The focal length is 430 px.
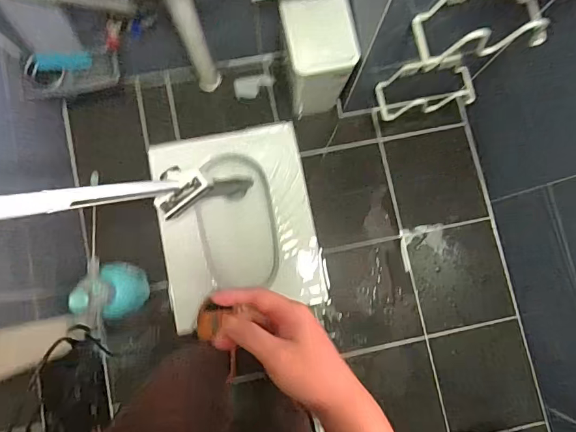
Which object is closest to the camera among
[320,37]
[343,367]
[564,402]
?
[343,367]

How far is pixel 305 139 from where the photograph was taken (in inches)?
59.54

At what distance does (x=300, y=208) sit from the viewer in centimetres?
126.7

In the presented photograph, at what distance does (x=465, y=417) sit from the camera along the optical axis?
118.0 centimetres

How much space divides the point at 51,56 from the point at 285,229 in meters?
0.740

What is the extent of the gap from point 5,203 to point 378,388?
1035 mm

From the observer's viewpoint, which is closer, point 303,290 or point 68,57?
point 68,57

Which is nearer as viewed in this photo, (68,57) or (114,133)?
(68,57)

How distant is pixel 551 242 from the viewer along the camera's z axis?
1016mm

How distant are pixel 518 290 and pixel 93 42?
128.8cm

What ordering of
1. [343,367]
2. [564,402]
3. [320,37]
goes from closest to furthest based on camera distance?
[343,367] → [320,37] → [564,402]

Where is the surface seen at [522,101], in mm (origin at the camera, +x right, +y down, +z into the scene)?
(578, -282, 1027)

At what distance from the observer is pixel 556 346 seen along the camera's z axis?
1.084 m

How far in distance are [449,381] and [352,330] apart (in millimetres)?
307

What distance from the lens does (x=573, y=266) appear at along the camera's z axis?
3.133 ft

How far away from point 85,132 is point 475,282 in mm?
1212

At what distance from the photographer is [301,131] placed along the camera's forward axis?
1.503 m

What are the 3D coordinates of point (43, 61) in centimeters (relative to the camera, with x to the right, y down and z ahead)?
(-58.8, -37.2, 104.0)

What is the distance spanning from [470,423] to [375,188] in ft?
2.317

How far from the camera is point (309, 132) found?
1.498 meters

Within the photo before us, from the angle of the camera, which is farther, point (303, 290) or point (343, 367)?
point (303, 290)

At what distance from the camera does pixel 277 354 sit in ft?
1.076

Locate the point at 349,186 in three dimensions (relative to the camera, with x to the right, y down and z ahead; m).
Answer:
(0.190, -0.090, 1.307)
